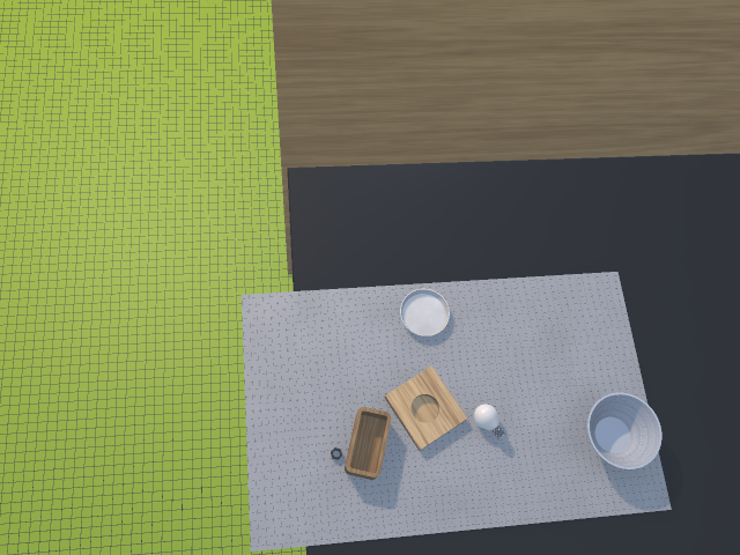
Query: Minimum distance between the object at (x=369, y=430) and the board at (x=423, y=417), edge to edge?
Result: 0.012 m.
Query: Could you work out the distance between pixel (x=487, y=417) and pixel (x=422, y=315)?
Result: 0.158 m.
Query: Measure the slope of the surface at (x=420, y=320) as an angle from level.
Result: 0 degrees.
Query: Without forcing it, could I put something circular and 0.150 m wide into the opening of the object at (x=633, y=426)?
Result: No.
